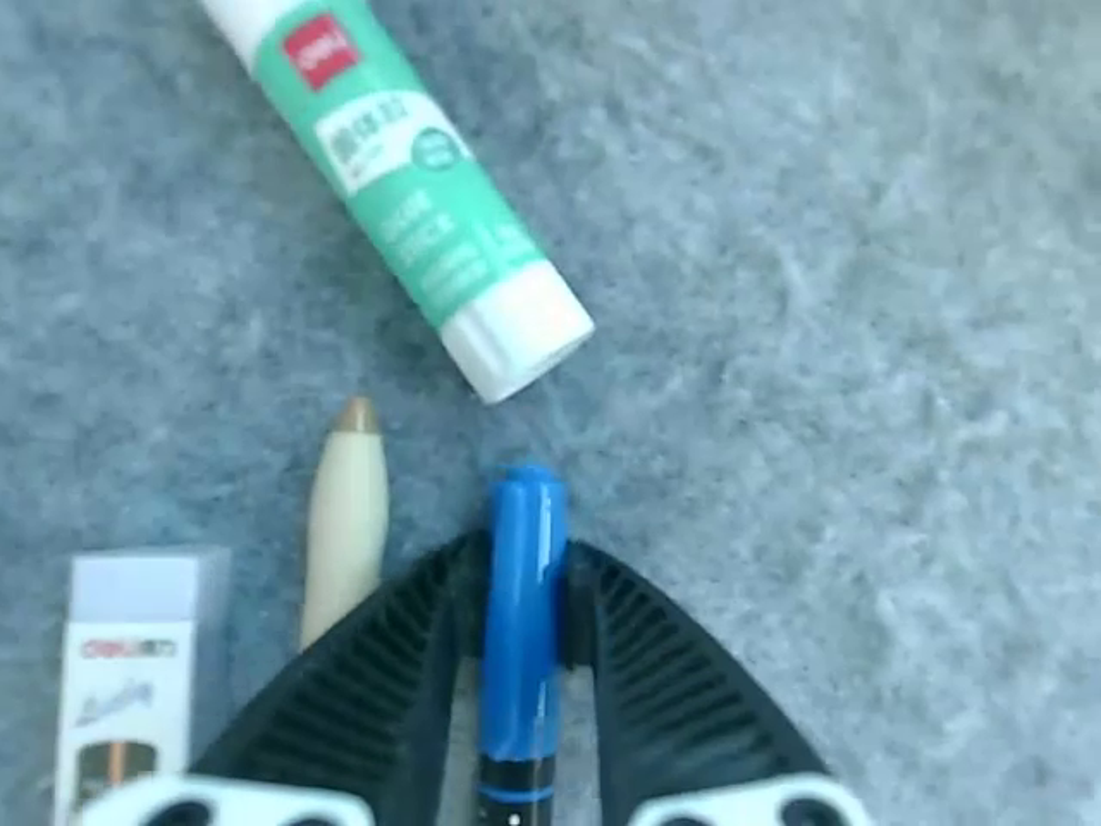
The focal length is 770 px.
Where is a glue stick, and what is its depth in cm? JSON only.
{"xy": [405, 197], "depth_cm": 11.2}
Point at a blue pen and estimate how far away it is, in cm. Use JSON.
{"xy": [525, 518], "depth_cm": 11.3}
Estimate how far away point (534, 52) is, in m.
0.131
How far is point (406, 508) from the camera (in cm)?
12.1
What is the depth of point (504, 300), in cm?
11.0
